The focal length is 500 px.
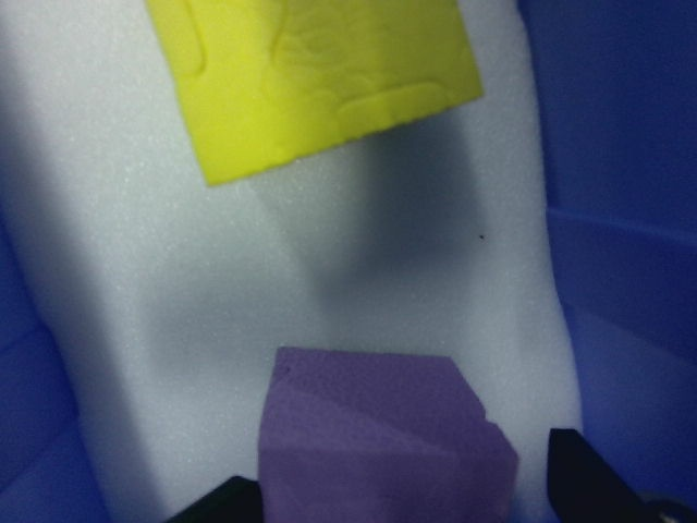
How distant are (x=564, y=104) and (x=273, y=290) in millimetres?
101

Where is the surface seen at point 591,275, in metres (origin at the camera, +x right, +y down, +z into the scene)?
(0.068, 0.004, 0.143)

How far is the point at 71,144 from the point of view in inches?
5.79

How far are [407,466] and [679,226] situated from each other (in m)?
0.079

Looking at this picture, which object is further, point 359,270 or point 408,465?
point 359,270

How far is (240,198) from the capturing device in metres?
0.153

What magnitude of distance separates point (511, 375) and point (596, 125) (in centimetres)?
8.3

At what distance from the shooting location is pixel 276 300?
15.9 centimetres

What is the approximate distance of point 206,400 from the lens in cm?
16.2

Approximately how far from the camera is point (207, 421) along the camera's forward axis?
163mm

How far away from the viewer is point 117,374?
158 millimetres

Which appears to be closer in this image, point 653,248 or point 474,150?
point 653,248

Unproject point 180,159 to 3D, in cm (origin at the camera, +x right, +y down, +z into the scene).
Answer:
(-5.1, -3.1, 15.0)

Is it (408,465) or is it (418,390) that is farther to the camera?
(418,390)

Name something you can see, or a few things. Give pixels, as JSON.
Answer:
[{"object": "purple block", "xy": [381, 436]}]

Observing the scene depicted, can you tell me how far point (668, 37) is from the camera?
0.325 feet

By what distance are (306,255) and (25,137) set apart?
0.290 ft

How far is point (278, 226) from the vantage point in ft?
0.509
